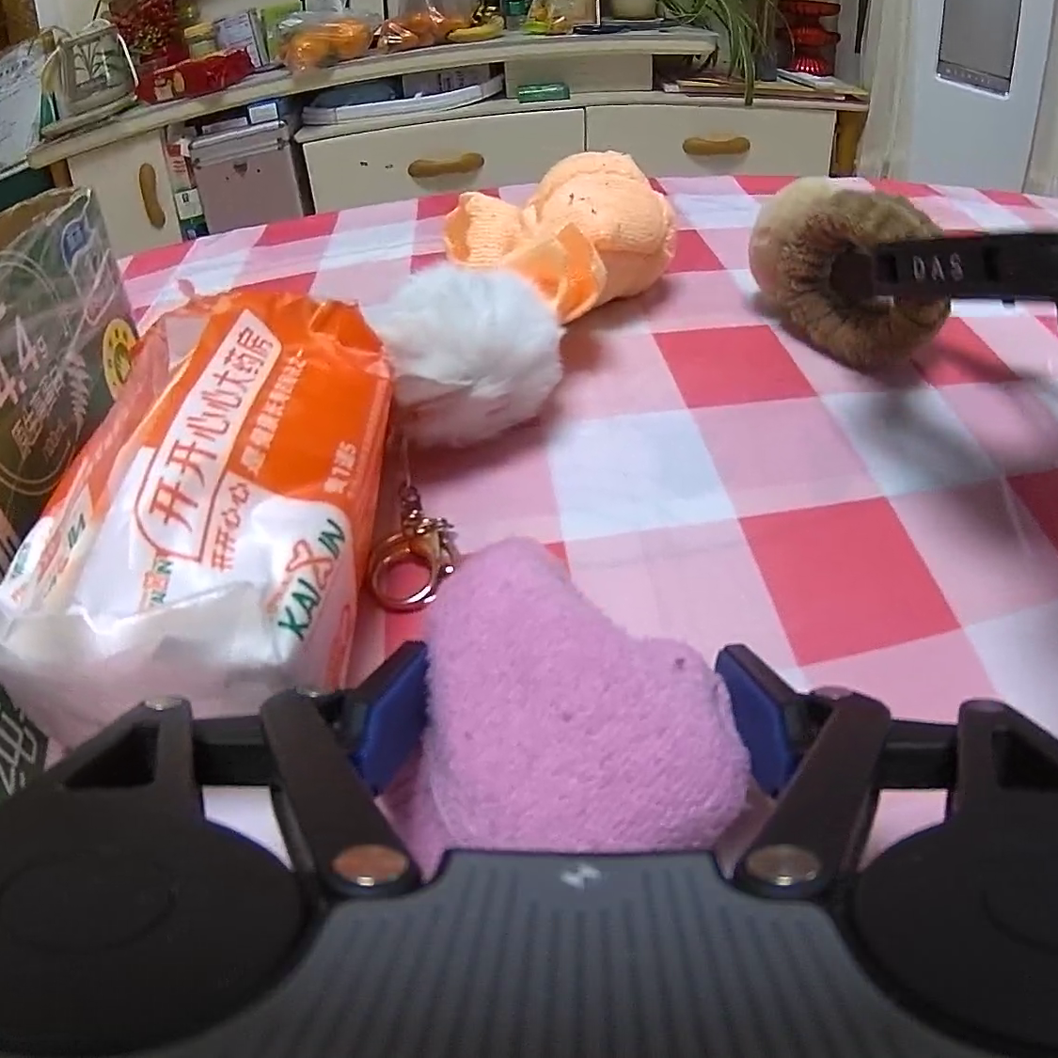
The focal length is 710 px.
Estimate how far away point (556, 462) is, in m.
0.229
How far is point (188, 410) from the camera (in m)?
0.143
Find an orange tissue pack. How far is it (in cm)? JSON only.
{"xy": [208, 495], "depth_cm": 13.4}
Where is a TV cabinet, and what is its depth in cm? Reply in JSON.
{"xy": [490, 118], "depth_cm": 114.6}
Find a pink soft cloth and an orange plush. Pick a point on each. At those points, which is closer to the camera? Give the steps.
Pink soft cloth: at (575, 739), depth ~ 11.1 cm
Orange plush: at (584, 241), depth ~ 23.5 cm
Compare the depths: 11.1 < 23.5
Answer: pink soft cloth
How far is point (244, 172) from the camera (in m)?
1.115
